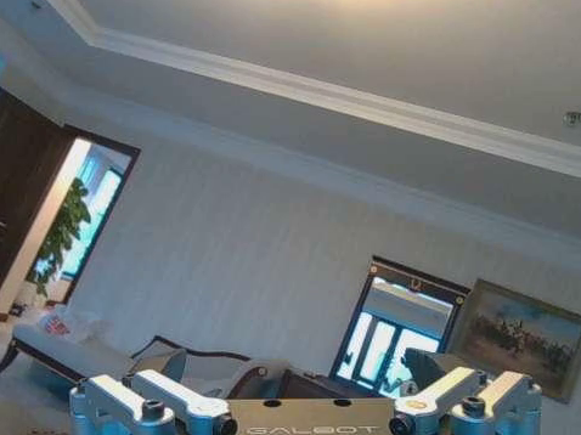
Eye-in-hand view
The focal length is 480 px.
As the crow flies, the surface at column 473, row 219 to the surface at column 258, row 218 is 169.8cm.
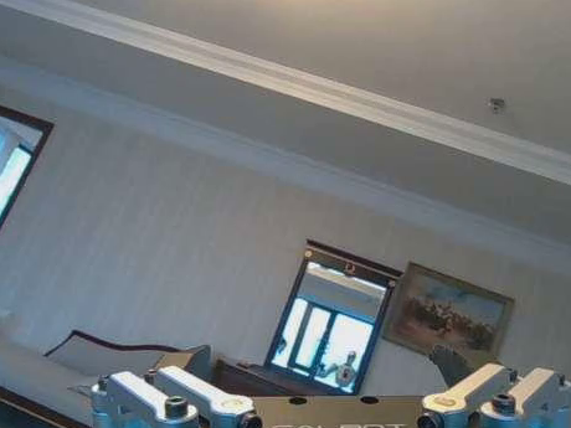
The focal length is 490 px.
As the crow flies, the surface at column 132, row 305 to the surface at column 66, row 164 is 131.0cm.
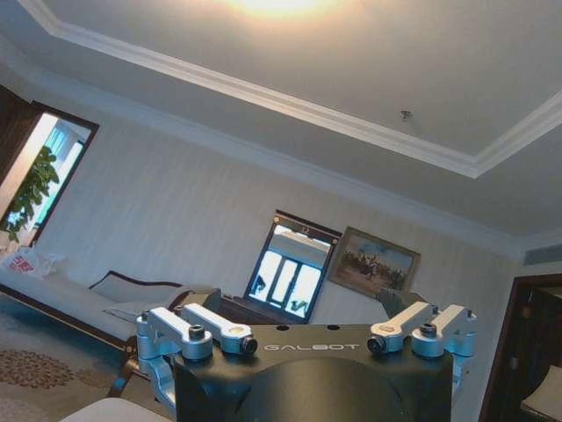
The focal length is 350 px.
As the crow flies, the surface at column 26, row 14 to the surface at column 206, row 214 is 238.2cm.
